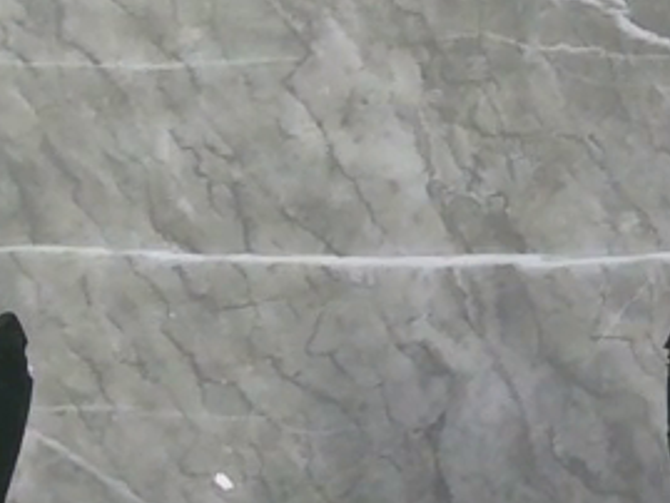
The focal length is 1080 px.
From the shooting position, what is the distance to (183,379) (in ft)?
0.774

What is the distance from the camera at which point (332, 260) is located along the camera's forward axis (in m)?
0.234

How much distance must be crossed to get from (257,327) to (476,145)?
0.201 ft

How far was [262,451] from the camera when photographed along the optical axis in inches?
9.37

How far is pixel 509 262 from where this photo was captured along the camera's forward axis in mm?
235

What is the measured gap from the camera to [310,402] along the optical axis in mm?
237

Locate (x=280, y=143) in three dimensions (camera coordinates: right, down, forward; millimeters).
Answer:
(-11, -23, 231)

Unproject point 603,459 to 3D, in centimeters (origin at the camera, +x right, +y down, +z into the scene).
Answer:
(6.0, 4.6, 24.0)

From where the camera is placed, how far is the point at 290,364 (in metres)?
0.236

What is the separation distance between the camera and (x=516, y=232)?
0.234 meters

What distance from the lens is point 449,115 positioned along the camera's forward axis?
9.11 inches

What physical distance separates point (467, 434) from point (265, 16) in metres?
0.101

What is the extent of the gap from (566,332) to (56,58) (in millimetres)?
124

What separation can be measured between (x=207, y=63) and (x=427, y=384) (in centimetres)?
8.4

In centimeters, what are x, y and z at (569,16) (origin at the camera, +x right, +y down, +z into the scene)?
(5.1, -5.1, 23.0)

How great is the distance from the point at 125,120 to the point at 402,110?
5.9 cm

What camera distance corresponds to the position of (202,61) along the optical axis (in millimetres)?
229

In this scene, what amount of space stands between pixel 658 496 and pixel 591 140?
0.267 ft
